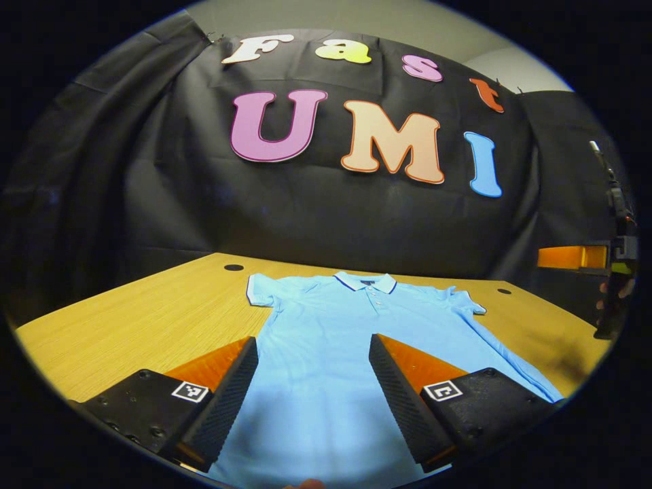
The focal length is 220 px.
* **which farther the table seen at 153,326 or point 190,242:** Point 190,242
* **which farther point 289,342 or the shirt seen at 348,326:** The shirt seen at 348,326
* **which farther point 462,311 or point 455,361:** Point 462,311
